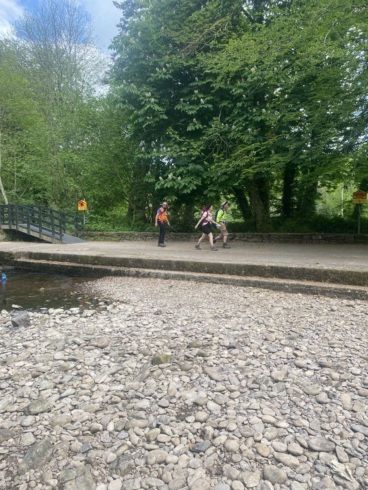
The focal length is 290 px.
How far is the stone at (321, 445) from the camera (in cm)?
199.7
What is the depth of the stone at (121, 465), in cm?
191.5
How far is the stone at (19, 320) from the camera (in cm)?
476.2
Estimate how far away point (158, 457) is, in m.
1.966
